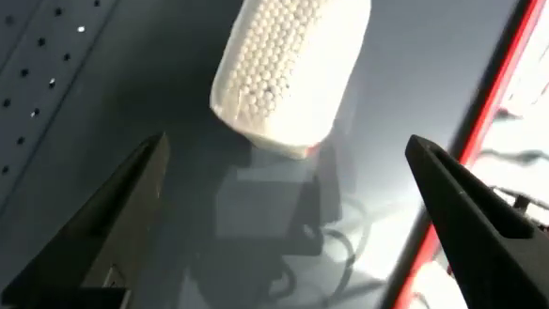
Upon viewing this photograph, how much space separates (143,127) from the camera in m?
0.24

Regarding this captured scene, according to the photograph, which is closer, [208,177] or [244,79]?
[244,79]

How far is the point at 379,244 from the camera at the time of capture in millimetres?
209

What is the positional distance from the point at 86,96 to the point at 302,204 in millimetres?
192

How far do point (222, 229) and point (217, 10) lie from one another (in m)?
0.17

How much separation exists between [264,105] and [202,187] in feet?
0.35

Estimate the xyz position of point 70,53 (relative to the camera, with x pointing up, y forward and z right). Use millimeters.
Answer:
(77, 229, -155)

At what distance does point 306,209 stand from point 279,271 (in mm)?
46

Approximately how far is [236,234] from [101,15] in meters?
0.20

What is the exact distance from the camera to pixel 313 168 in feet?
0.71

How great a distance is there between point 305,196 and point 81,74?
204 millimetres

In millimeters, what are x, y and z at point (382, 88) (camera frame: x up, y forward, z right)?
(45, 217, 74)

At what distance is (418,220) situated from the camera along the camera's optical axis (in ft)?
0.69

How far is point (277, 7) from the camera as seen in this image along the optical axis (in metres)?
0.15

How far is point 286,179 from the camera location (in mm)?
218

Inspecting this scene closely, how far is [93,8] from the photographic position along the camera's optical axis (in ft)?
0.76

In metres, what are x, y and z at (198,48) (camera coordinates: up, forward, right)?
(0.084, 0.244, -0.060)

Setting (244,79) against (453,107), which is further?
(453,107)

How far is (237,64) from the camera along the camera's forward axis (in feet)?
0.49

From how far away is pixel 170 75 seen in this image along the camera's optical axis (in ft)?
0.80
